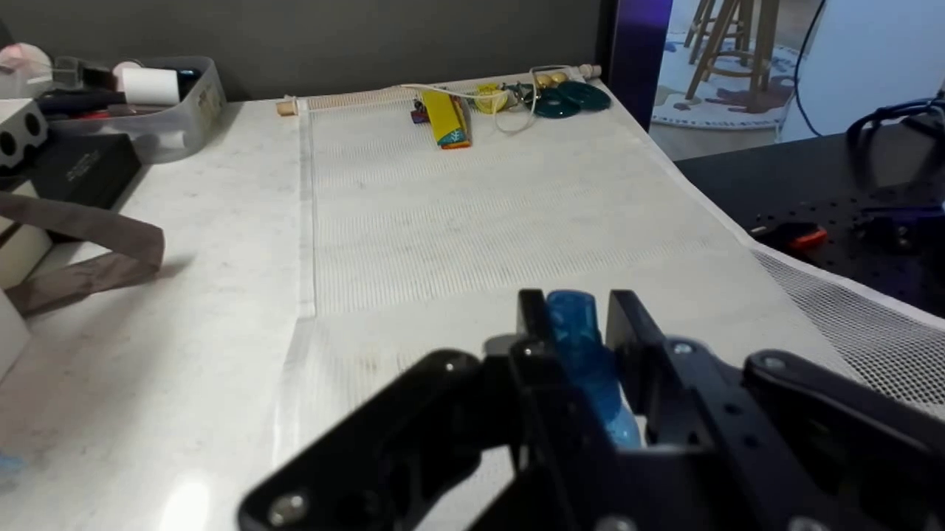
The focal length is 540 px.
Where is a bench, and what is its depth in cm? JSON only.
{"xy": [221, 221], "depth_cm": 39.8}
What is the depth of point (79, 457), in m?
0.25
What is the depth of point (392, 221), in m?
0.40
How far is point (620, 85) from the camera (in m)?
0.63
